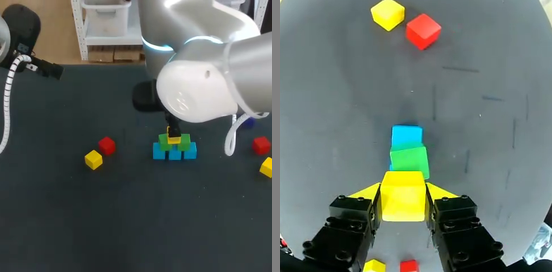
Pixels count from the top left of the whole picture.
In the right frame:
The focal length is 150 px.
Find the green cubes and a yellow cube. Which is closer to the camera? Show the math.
Green cubes: at (409, 159), depth: about 12.1 cm
Yellow cube: at (402, 194), depth: about 8.7 cm
Compare the depths: 8.7 < 12.1
Closer to the camera: yellow cube
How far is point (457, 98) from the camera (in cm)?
17.5
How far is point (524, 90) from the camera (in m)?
0.177
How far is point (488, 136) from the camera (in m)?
0.181
